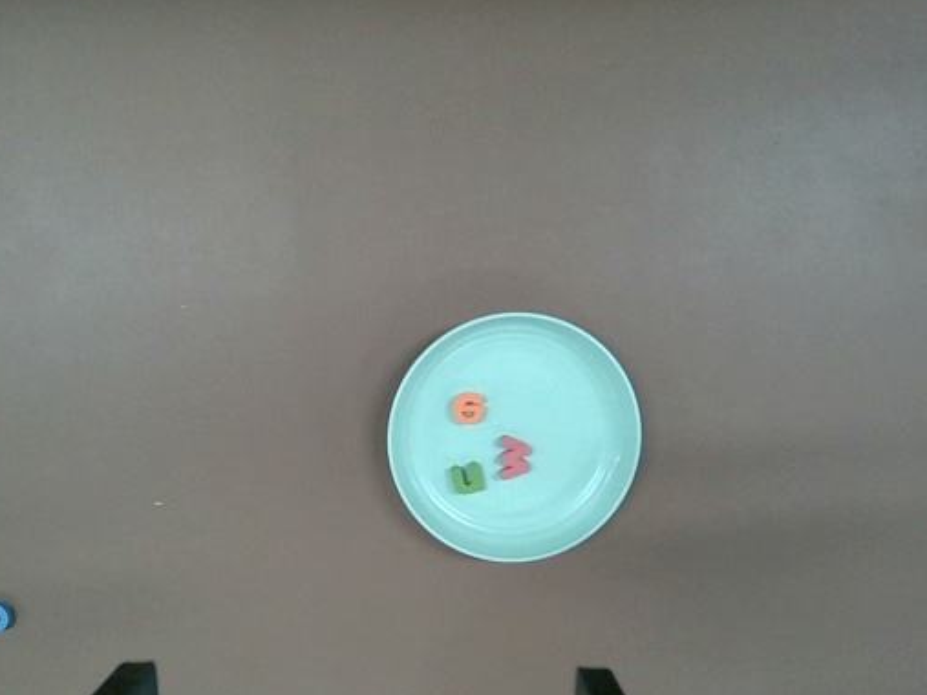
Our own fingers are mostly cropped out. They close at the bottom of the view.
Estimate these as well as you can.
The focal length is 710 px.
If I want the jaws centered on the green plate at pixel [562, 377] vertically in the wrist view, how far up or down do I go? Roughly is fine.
I'd say 5 centimetres up.
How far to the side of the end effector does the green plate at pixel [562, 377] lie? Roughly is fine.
Just about 13 centimetres right.
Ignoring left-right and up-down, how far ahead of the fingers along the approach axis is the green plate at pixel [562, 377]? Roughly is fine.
It's 41 centimetres.
